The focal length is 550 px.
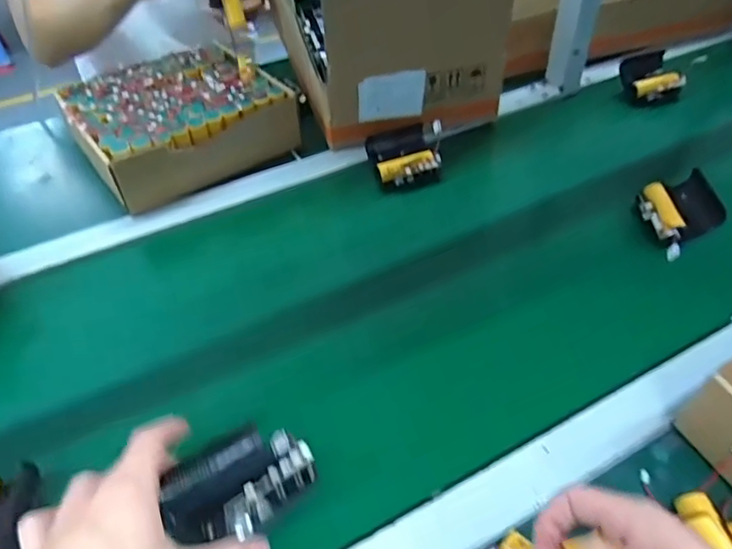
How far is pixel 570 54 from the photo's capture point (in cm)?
77.3

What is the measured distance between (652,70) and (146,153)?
0.734 metres

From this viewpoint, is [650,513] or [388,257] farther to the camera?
[388,257]

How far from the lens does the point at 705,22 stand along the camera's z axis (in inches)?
40.13

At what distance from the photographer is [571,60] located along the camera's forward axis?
779 millimetres

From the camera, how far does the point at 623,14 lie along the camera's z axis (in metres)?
1.139

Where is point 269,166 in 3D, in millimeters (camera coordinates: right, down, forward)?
(-126, -141, 712)

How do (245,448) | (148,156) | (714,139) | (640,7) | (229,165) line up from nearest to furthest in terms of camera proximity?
(245,448) < (148,156) < (229,165) < (714,139) < (640,7)

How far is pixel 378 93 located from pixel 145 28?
20.68 inches

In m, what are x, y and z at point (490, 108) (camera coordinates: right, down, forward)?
(0.168, -0.226, 0.740)

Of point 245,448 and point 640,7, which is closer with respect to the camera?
point 245,448

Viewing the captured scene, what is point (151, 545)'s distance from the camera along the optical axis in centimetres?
24.2

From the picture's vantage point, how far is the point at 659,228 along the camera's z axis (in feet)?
1.866

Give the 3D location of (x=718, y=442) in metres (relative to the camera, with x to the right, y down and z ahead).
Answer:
(0.248, 0.118, 0.383)

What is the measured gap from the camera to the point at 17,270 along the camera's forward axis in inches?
22.19

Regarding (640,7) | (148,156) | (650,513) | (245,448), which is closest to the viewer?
(650,513)

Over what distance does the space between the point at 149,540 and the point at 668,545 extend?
236 mm

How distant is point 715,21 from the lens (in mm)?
1008

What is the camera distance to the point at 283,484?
313 mm

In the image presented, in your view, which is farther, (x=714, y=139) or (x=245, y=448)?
(x=714, y=139)

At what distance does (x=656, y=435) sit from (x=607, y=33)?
3.447 feet

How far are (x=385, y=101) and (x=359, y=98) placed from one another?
36mm

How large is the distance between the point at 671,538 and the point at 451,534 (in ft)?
0.524
